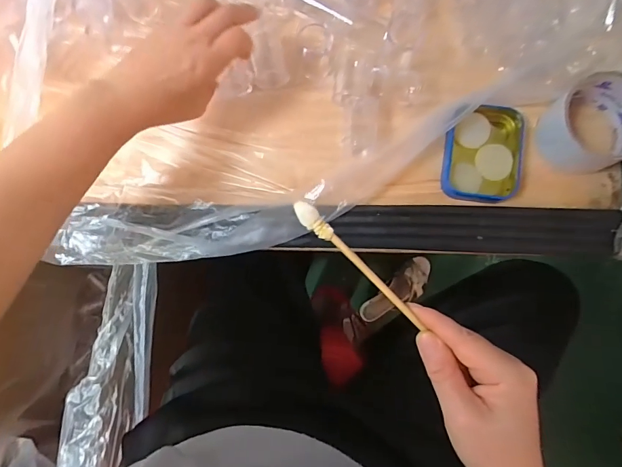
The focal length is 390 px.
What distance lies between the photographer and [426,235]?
0.397m

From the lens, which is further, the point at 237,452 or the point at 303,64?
the point at 303,64

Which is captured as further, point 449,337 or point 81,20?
point 81,20

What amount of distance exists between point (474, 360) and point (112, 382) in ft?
1.512

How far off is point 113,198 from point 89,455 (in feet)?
1.098

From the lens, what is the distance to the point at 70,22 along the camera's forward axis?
419 millimetres

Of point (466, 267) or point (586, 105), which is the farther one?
point (466, 267)

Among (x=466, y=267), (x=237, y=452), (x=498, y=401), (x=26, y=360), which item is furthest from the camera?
(x=466, y=267)

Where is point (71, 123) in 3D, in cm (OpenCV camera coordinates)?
(-17.8, -8.1, 28.8)

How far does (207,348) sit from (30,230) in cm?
33.2

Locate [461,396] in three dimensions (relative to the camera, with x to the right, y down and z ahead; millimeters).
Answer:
(96, 104, 248)

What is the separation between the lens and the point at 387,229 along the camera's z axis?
1.313 ft

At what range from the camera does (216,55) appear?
0.327 metres

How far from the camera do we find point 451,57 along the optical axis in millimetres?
431

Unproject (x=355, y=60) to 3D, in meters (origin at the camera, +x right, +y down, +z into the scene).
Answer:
(0.048, -0.187, 0.419)

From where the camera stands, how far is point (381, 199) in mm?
412

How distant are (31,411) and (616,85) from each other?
3.280 feet

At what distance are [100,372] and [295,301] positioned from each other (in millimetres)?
276

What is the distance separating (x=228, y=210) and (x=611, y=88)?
16.03 inches

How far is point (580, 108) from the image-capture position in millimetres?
432

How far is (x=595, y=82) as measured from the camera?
39.1 cm

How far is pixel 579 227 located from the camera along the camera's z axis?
1.319 ft

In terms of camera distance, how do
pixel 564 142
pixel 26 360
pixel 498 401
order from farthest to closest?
pixel 26 360 > pixel 564 142 > pixel 498 401
